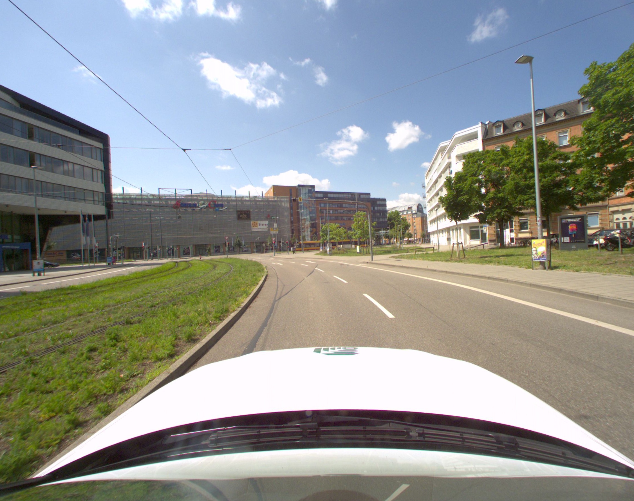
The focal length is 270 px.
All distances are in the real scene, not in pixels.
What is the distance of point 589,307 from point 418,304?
11.5ft

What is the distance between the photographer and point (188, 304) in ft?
25.7

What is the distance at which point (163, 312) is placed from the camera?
6.81 meters

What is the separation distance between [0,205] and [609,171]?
2236 inches

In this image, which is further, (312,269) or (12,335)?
(312,269)

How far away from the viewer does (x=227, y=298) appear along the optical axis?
814cm

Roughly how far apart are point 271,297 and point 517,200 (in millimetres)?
20437

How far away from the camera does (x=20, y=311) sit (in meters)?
8.51

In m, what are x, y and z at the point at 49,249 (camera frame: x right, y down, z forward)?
(-45.86, -0.24, 49.74)

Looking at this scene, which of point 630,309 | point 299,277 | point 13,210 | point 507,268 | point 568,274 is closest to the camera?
point 630,309

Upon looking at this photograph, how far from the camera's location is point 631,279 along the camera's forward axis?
24.2ft

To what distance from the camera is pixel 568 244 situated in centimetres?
1718

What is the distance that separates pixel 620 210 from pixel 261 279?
42.9 m

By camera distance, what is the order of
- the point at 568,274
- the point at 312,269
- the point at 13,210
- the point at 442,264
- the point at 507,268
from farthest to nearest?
the point at 13,210, the point at 312,269, the point at 442,264, the point at 507,268, the point at 568,274

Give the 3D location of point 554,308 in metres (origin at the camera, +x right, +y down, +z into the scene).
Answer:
(5.19, 1.25, 5.69)

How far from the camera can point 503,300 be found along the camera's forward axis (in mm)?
6658

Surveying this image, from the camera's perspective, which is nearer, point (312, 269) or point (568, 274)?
point (568, 274)

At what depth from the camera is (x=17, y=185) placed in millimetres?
37102

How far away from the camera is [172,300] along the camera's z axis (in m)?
8.83

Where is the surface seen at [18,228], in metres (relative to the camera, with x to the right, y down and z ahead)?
(-45.19, -3.32, 44.19)

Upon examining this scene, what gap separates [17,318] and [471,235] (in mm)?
49066

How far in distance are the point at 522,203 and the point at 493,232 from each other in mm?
23321

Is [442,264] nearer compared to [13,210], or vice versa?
[442,264]
